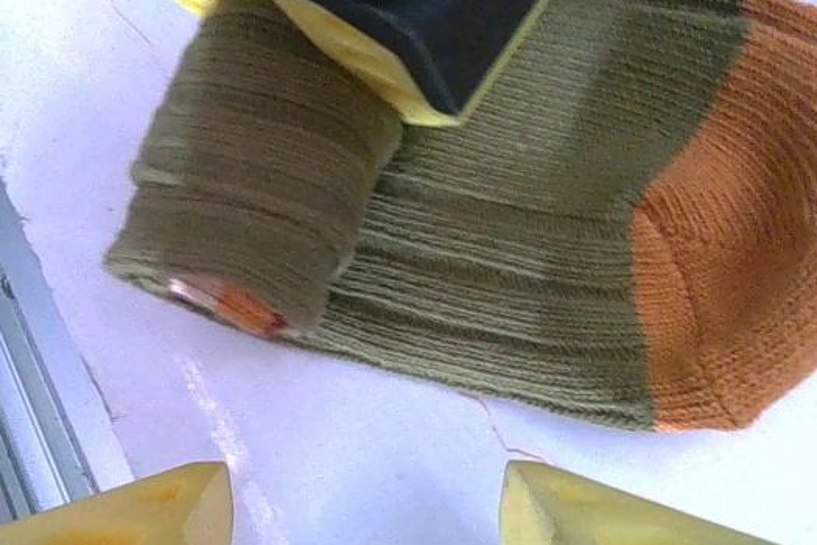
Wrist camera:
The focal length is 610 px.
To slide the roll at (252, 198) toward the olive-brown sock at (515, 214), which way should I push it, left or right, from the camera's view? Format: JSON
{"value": "right"}
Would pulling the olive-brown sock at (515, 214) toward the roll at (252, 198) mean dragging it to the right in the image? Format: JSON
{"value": "no"}
